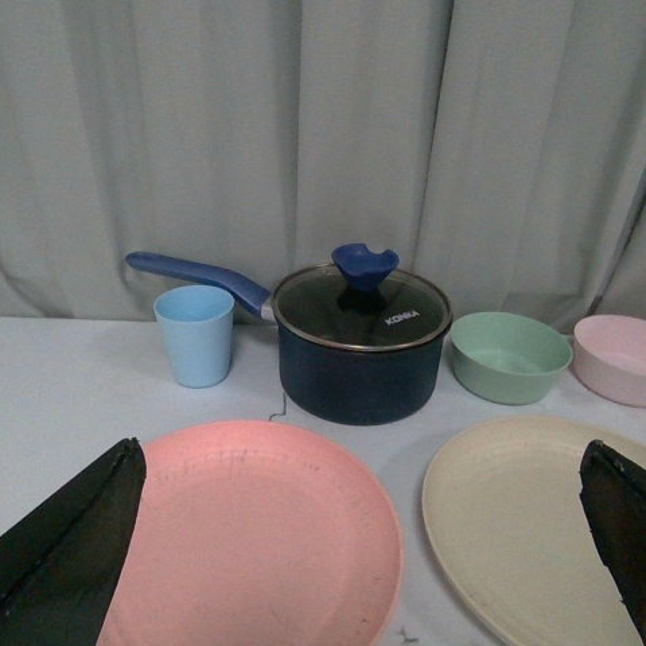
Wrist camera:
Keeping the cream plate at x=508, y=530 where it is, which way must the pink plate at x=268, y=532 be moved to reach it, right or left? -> Right
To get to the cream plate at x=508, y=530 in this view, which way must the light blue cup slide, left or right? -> Right
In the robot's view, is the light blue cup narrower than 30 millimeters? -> No
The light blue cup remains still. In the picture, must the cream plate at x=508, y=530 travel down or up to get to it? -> Up
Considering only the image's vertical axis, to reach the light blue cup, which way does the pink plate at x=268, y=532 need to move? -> Up
